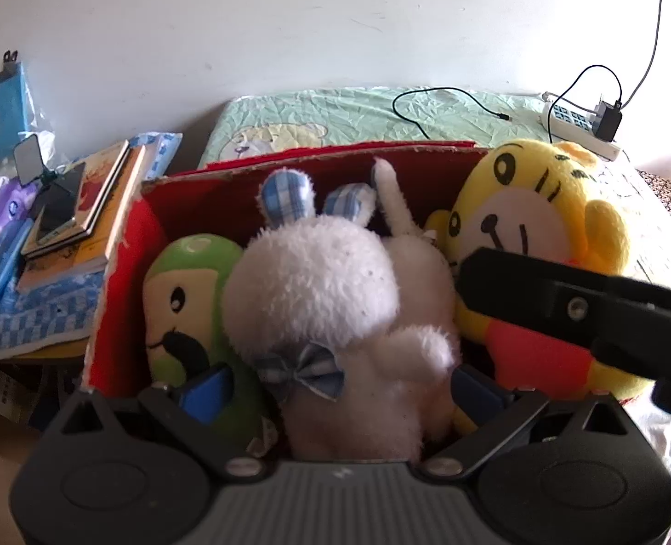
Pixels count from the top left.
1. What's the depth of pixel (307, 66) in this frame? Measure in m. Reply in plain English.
0.529 metres, roughly.
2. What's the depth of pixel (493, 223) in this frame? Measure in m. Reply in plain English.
0.172 metres, roughly.
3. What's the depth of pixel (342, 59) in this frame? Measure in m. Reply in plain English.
0.525 metres, roughly.
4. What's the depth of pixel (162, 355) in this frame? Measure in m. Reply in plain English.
0.153 metres, roughly.
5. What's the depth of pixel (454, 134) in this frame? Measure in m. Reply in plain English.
0.464 metres, roughly.
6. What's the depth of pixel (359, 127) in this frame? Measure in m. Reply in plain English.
0.469 metres, roughly.
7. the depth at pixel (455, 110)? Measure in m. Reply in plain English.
The depth is 0.515 metres.
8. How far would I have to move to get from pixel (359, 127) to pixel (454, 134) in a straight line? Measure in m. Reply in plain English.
approx 0.143 metres
